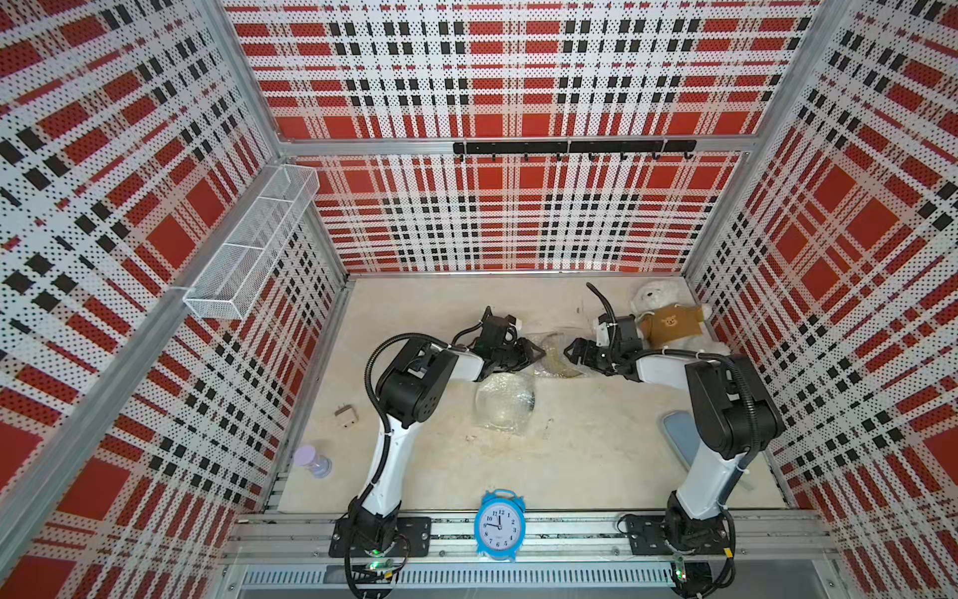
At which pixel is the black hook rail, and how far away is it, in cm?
(655, 148), 90.3 cm
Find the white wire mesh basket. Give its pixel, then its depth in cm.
(225, 288), 69.4 cm
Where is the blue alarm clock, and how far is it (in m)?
(500, 515), 0.752 m
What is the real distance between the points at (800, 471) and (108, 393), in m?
1.277
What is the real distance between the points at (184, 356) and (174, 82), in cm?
48.5
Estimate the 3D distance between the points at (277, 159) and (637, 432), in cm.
111.0
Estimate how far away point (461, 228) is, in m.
1.154
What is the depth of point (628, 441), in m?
0.885
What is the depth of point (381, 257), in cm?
123.7
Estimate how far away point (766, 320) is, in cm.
92.0
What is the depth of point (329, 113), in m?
0.869
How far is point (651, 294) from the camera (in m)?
1.049
